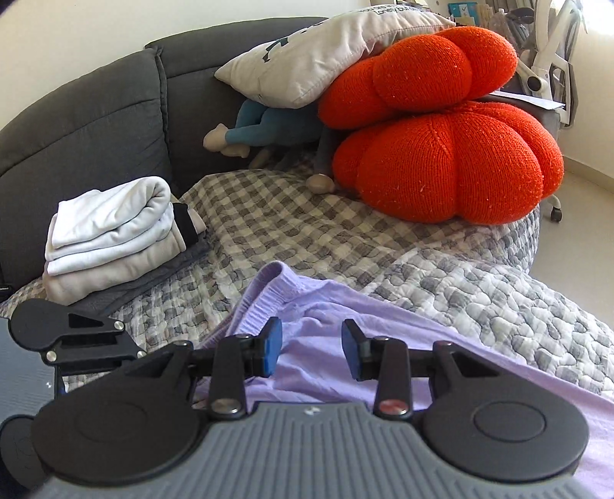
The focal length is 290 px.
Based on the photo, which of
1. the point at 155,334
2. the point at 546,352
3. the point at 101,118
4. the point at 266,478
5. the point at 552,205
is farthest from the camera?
the point at 552,205

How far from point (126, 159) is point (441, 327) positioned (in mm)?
610

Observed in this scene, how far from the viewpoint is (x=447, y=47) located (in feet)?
0.779

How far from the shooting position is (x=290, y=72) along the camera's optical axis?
1.095ft

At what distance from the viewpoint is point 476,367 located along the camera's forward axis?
6.9 cm

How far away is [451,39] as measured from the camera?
10.02 inches

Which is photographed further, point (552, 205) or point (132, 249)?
point (552, 205)

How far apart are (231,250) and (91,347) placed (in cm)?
23.8

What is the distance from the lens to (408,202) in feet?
0.965

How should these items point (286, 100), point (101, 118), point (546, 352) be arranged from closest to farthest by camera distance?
point (546, 352)
point (286, 100)
point (101, 118)

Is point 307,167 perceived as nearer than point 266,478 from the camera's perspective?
No

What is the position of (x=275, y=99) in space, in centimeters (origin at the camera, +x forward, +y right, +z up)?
(38.2, -5.1, 23.3)

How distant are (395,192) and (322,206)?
12.2 centimetres

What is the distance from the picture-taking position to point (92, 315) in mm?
147

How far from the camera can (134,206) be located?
11.00 inches

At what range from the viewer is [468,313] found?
199 millimetres

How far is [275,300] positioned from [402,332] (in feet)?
0.316

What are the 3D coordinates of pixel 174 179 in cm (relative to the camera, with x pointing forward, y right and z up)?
(58.2, -30.9, 17.2)

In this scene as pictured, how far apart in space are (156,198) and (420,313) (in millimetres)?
301

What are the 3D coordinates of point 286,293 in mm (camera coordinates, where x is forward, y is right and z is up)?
(216, -18, -30)

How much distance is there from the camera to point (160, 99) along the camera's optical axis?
1.654ft

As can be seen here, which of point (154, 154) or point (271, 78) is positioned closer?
point (271, 78)

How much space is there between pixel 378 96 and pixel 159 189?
293mm
